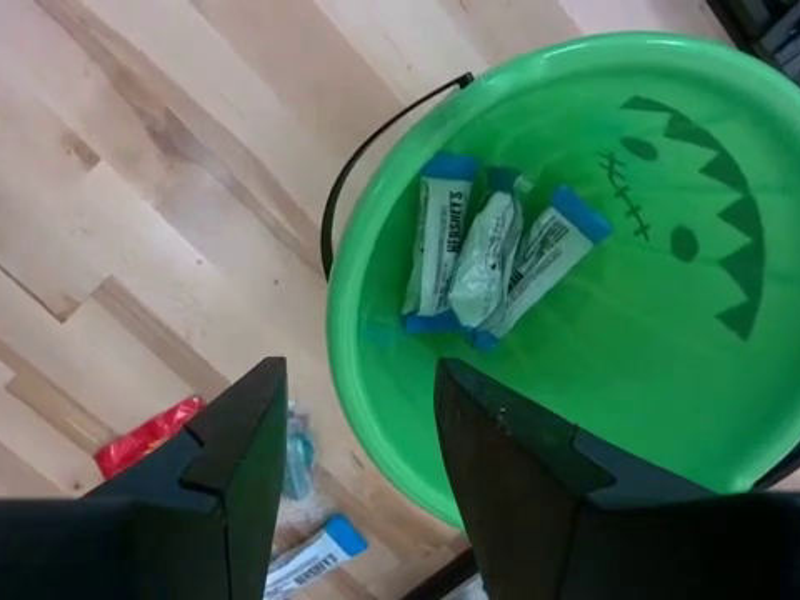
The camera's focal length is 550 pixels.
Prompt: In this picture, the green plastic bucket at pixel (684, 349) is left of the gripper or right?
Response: right

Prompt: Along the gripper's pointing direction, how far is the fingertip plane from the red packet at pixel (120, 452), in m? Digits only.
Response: 0.18

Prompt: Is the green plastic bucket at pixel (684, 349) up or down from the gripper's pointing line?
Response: down

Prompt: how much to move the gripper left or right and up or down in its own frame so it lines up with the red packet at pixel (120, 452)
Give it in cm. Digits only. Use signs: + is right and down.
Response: (-13, 15)

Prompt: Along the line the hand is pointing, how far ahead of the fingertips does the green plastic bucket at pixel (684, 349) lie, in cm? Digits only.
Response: 10

